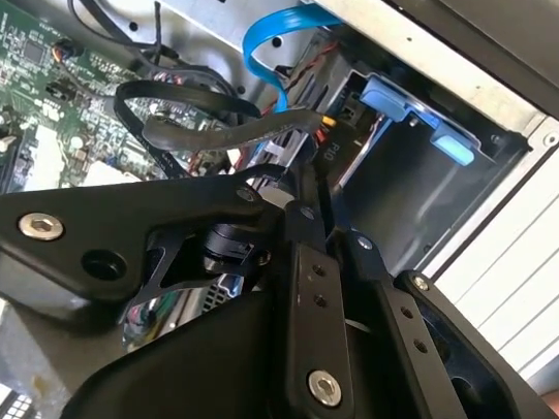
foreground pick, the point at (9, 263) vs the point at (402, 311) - the point at (9, 263)
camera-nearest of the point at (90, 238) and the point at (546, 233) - the point at (90, 238)
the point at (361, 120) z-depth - 15.1 cm
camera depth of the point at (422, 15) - 12.0 cm
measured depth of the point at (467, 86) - 12.8 cm
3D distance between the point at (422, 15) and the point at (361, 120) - 4.2 cm
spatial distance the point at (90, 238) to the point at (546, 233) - 37.0 cm
